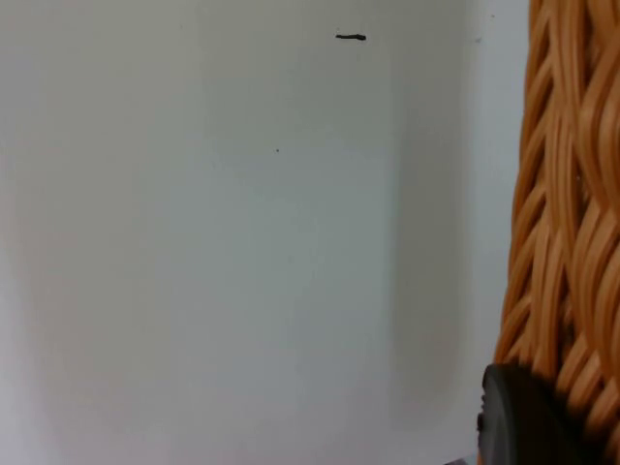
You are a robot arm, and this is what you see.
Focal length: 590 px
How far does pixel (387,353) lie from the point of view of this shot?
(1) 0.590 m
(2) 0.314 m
(2) 0.314 m
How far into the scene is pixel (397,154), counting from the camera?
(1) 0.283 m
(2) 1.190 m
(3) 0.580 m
(1) 0.283 m
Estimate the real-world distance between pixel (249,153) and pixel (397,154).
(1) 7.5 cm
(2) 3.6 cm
(1) 7.5 cm
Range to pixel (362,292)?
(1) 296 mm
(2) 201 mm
(1) 296 mm
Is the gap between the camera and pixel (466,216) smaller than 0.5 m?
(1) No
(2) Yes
(2) Yes
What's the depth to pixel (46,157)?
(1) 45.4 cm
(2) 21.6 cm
(2) 21.6 cm
